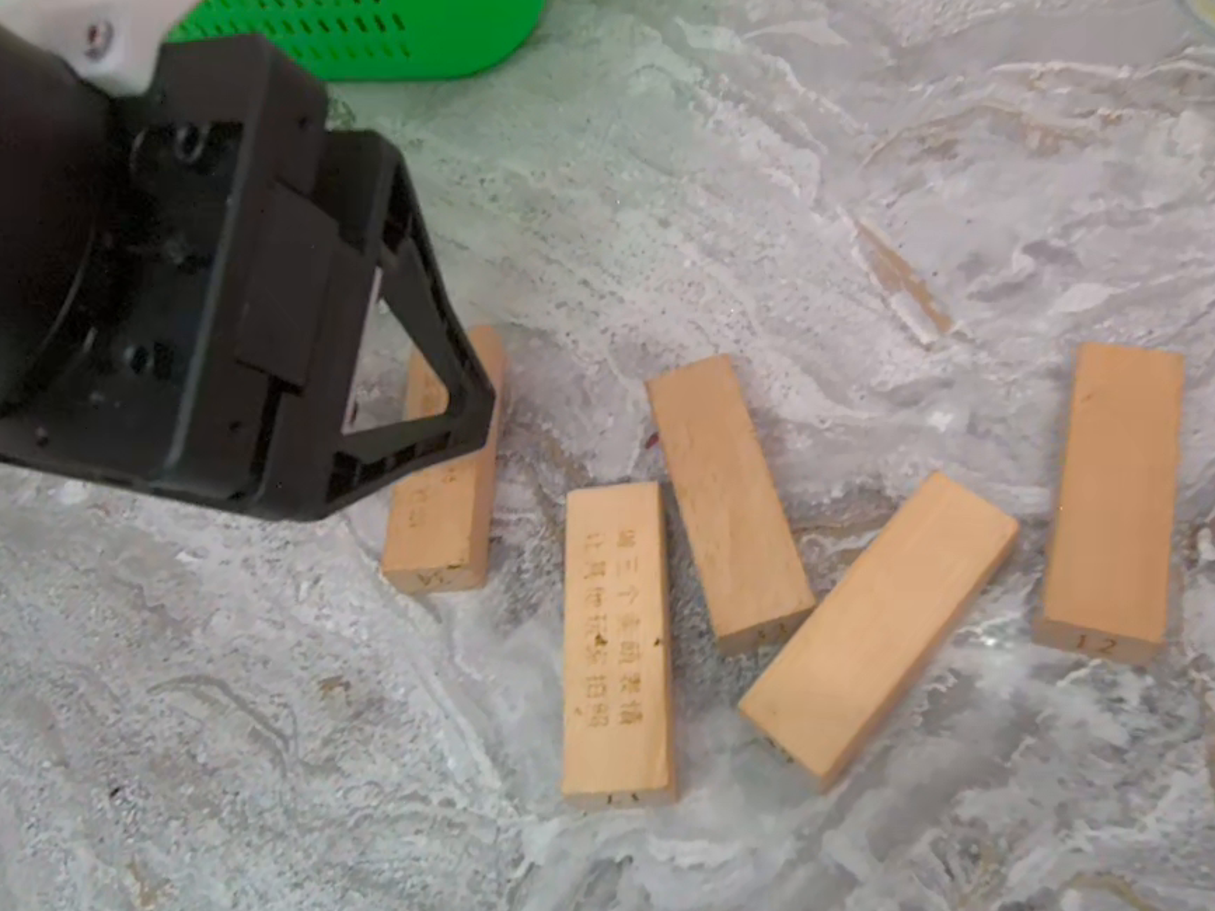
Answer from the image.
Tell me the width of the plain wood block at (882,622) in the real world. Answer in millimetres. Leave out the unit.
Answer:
26
